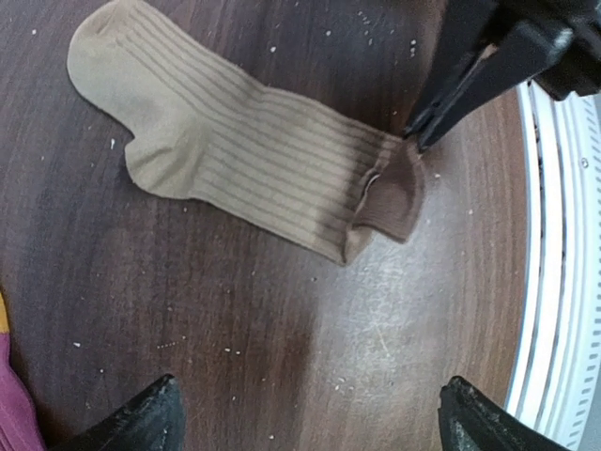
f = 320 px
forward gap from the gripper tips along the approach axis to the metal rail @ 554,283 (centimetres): 10.1
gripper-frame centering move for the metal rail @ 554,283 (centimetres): right 19.0; down 2.8
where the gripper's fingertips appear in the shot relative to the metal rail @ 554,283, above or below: below
